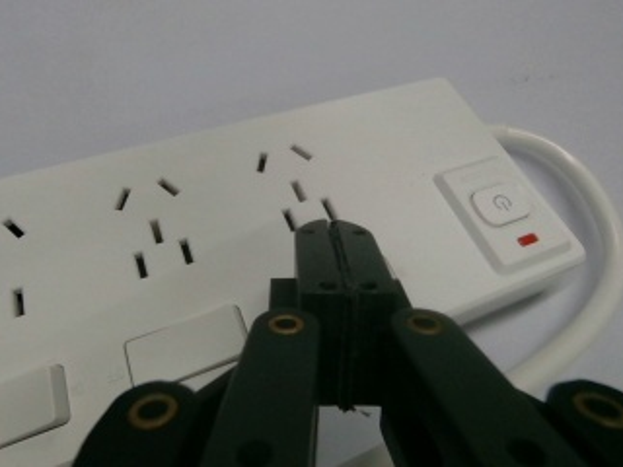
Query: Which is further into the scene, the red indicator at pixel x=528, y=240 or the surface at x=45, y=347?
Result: The red indicator at pixel x=528, y=240.
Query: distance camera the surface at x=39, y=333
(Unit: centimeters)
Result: 10.1 centimeters.
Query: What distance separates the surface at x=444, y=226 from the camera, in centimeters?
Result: 13.1 centimeters.
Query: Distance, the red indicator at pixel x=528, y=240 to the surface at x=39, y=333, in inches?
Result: 5.4 inches.
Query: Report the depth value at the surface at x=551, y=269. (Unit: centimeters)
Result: 12.9 centimeters.
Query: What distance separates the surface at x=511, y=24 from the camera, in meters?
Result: 0.235 meters.
